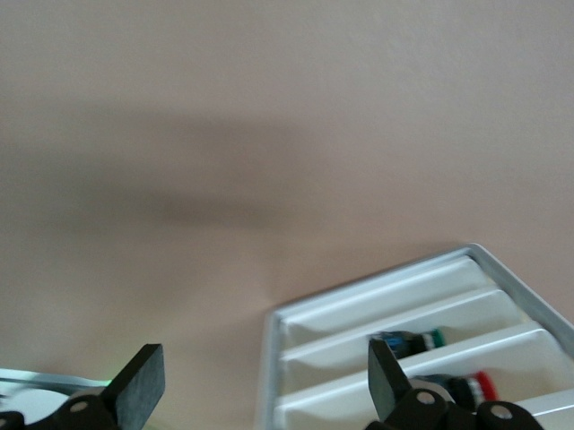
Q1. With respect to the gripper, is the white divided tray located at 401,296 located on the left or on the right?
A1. right

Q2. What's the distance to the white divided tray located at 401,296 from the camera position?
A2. 43.0 cm

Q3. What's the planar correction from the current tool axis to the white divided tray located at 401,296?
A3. right 14.8 cm, down 5.7 cm

